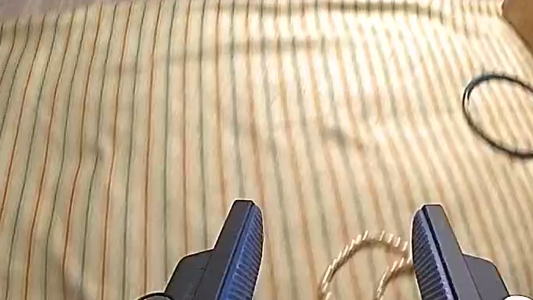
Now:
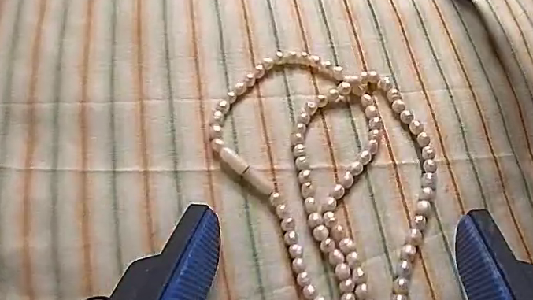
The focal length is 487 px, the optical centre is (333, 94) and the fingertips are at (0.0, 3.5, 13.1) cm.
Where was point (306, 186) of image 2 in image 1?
out of view
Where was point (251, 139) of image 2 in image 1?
[347, 295]
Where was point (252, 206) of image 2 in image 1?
out of view
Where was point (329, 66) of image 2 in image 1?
[399, 243]
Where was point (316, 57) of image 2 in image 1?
[390, 236]
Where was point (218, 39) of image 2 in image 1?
[321, 223]
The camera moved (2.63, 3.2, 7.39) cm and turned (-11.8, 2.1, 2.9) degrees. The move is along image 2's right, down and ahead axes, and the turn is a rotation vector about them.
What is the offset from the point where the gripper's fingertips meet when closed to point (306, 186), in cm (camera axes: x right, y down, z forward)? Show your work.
In image 1: out of view, so can't triangulate
Depth by eye ≈ 13.8 cm
Right of the camera = (x - centre x) × depth / focal length = (306 - 333) × 13.8 / 487 = -0.8 cm
Down from the camera = (y - centre y) × depth / focal length = (186 - 94) × 13.8 / 487 = 2.6 cm
From the fingertips = (right, down, depth) - fingertips = (-0.8, 2.6, 13.8) - (0.0, 3.5, 13.1) = (-0.8, -0.9, 0.7) cm
Would the fingertips close on that exact spot? maybe
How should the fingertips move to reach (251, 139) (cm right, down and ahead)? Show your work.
In image 1: (347, 295)
Lens distortion: noticeable, but triangulation still works here
With the camera's turn undone = (347, 295) rotated by (11.8, -2.1, -2.9) degrees = (336, 185)
Parallax in x = 336 - 251 = 85 px
Pixels from centre = 336 - 333 = 3 px
Depth = (focal length × move right - pixels from centre × move ahead) / parallax = (487 × 2.63 - 3 × 7.39) / 85 = (1280.81 - 22.17) / 85 = 1258.64 / 85 = 14.8 cm
Right of the camera = (x - centre x) × depth / focal length = (251 - 333) × 14.8 / 487 = -2.5 cm
Down from the camera = (y - centre y) × depth / focal length = (139 - 94) × 14.8 / 487 = 1.4 cm
From the fingertips = (right, down, depth) - fingertips = (-2.5, 1.4, 14.8) - (0.0, 3.5, 13.1) = (-2.5, -2.1, 1.7) cm
Would the fingertips close on that exact spot? no
